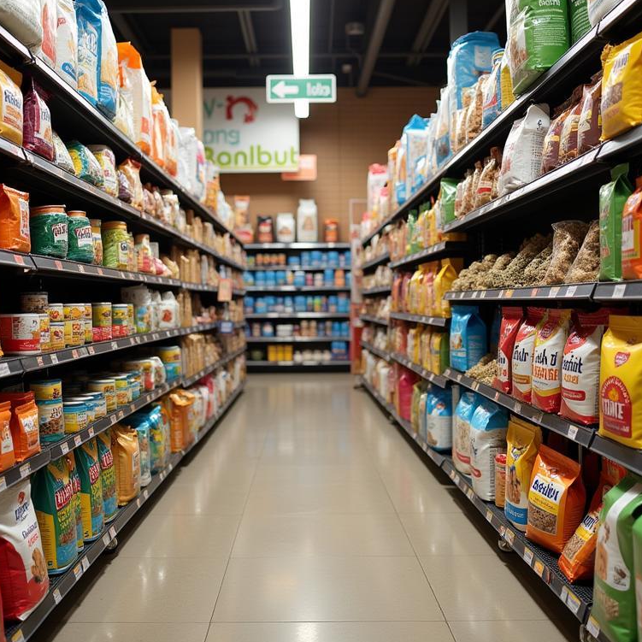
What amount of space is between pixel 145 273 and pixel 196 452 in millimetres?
1874

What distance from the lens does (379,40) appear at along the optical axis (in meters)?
8.44

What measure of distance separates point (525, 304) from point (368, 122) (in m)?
8.81

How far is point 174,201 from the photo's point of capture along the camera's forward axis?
417 cm

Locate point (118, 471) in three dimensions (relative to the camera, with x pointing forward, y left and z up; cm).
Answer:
(288, 101, -75)

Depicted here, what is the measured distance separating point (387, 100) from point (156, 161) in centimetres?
834

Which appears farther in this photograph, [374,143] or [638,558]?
[374,143]

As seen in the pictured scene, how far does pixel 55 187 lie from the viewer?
263 centimetres

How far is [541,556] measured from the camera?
2169 millimetres

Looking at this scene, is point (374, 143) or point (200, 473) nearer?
point (200, 473)

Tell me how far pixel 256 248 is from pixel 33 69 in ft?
28.1

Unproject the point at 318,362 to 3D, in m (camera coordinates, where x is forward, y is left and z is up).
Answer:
(10.67, 0.05, -0.75)

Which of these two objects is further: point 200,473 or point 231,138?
point 231,138

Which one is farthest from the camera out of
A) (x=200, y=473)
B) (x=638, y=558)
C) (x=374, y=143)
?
(x=374, y=143)

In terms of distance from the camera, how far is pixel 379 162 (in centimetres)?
1134

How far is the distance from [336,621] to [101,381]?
153cm

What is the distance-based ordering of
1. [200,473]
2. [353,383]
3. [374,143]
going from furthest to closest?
[374,143]
[353,383]
[200,473]

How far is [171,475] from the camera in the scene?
4.04 metres

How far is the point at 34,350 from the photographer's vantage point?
2.08 metres

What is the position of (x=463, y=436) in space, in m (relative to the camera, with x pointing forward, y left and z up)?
(3.25, -0.79, -0.64)

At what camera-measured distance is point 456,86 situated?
361cm

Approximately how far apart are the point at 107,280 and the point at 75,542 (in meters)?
1.72

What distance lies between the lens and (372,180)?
25.0 ft
